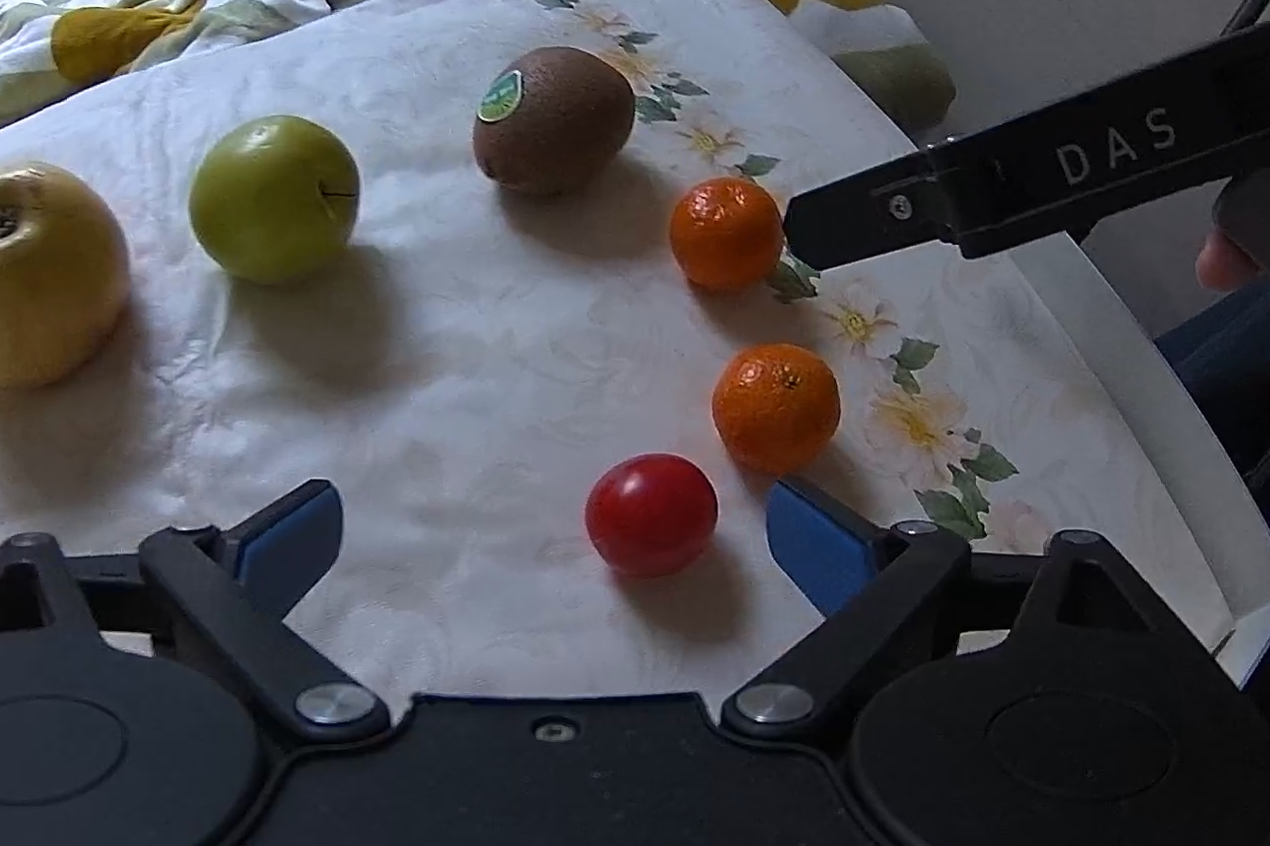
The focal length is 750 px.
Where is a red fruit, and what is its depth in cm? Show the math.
Position in the image: (651, 511)
Edge pixels: (595, 548), (709, 482)
Span in pixels = √((709 − 595)² + (548 − 482)²) = 132 px
Real span ≈ 3.2 cm
Depth = focal length × real span / span in pixels = 750 × 3.2 / 132 = 18.2 cm
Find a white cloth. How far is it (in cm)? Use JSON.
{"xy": [491, 349], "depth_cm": 21.9}
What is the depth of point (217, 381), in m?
0.204
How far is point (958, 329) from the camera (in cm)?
22.6
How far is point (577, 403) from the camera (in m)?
0.210
